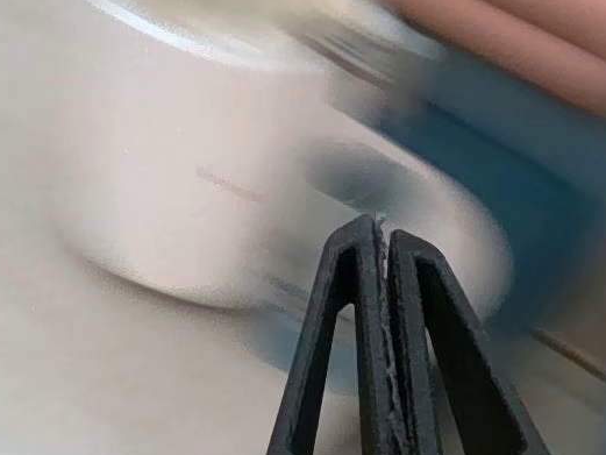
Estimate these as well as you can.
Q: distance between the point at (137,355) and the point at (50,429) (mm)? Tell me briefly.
About 94 millimetres apart.

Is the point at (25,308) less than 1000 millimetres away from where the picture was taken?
Yes

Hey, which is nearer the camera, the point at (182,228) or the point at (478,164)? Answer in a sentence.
It looks like the point at (182,228) is nearer.

